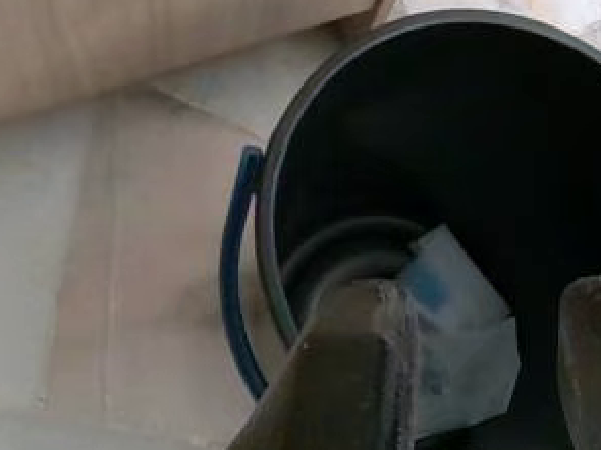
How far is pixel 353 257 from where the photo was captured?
2.354 ft

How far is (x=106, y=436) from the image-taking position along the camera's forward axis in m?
0.65

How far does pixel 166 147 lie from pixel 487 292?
0.990ft

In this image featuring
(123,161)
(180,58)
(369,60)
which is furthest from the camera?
(123,161)

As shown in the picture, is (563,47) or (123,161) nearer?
(563,47)

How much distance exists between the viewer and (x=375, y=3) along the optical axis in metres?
0.70

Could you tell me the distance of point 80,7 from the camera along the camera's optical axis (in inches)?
20.67

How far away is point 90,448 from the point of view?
0.65 metres

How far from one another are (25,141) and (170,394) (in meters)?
0.24

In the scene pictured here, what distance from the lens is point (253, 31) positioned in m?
0.66

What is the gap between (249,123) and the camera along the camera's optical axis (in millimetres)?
751

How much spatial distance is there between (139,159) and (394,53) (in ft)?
0.99

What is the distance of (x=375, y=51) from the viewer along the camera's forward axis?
0.47 meters

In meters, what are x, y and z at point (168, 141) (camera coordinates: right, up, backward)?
(-0.109, 0.069, -0.732)

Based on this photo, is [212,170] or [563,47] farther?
[212,170]

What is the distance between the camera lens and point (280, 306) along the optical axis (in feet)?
1.36

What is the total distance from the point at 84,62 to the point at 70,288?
18.6 centimetres

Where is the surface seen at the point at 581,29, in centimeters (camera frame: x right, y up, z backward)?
(29.7, 20.7, -85.3)

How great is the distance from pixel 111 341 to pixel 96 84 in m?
0.20

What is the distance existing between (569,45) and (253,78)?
33.9 cm

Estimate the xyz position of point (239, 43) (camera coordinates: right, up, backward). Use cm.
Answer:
(-4.5, 14.1, -66.8)

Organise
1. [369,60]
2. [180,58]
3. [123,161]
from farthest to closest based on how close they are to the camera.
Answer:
1. [123,161]
2. [180,58]
3. [369,60]

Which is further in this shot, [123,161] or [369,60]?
[123,161]
